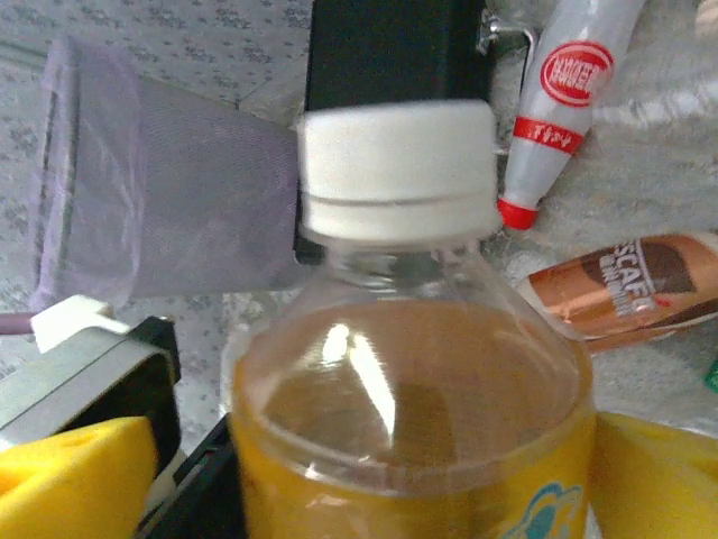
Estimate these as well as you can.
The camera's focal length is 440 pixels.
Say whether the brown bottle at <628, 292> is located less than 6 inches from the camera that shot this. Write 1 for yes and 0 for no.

0

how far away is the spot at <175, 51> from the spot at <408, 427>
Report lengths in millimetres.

726 millimetres

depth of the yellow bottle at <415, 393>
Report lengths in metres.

0.074 metres

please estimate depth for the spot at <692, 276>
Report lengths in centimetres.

21.6 centimetres

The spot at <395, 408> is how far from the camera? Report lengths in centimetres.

7.3 centimetres

